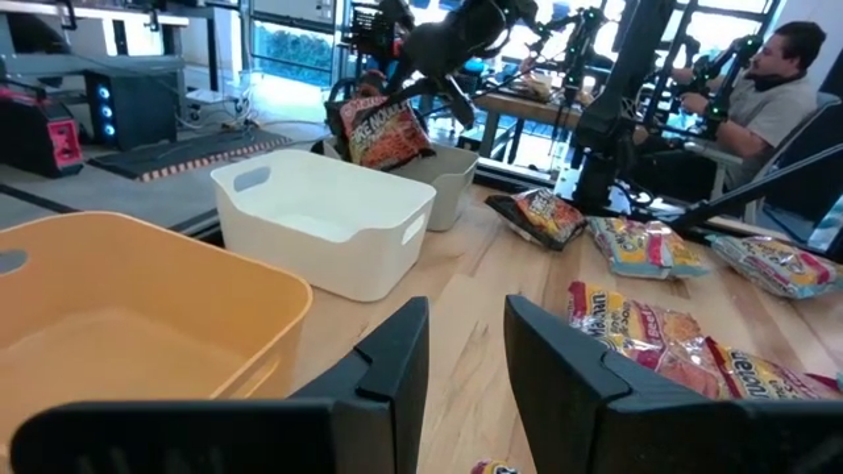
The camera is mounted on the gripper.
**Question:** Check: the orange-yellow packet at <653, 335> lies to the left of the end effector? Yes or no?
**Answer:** no

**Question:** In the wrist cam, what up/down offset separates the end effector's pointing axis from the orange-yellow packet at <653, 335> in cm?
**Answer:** down 14.1 centimeters

